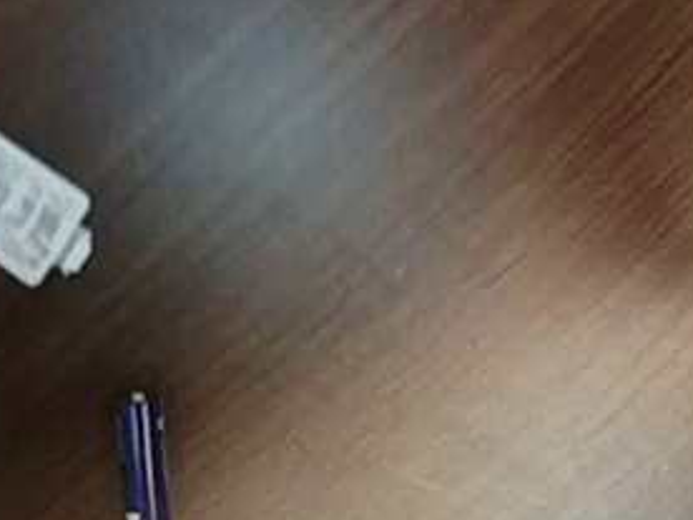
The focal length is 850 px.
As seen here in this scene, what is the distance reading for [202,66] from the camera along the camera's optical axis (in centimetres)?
19.2

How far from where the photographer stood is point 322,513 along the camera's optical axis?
0.197 meters

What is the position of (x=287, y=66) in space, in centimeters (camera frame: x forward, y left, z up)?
(19.6, 1.4, 4.6)

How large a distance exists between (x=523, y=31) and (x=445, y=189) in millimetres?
46

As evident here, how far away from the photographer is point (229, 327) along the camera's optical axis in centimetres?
19.3

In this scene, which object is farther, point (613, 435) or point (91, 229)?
point (613, 435)

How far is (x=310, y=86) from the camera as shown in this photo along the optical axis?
19.7 cm

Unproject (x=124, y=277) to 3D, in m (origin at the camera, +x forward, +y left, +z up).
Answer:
(0.189, 0.051, -0.004)

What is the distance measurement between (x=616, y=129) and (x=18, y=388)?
0.528ft

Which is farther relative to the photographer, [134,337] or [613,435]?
[613,435]

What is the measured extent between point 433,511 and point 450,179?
0.081 m

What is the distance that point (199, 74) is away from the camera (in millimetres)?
192

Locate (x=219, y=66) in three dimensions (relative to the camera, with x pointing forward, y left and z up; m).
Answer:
(0.193, 0.030, 0.045)

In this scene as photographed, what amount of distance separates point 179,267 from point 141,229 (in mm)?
12

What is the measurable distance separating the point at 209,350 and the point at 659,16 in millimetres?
147

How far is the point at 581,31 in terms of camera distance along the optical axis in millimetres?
210

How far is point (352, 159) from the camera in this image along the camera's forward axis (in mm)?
198

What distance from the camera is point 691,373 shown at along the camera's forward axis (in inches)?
8.48

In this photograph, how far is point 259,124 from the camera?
19.4 cm

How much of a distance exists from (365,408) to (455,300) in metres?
0.033
